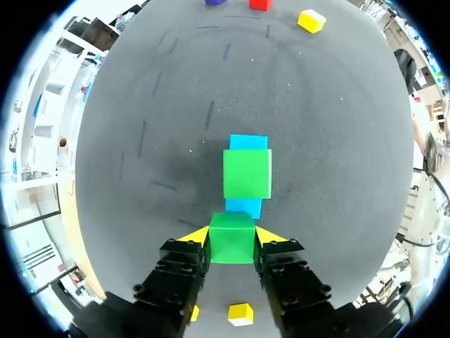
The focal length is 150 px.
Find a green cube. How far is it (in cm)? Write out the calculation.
Location: (247, 168)
Edge pixels: (247, 149), (247, 198)
Apparent span = 198 - 149 = 49 px
Real span: about 3.0 cm
Distance = focal length * real span / apparent span = 150 * 3.0 / 49 = 9.2 cm
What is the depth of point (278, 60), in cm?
13.5
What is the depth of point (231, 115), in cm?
14.6
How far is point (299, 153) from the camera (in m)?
0.141
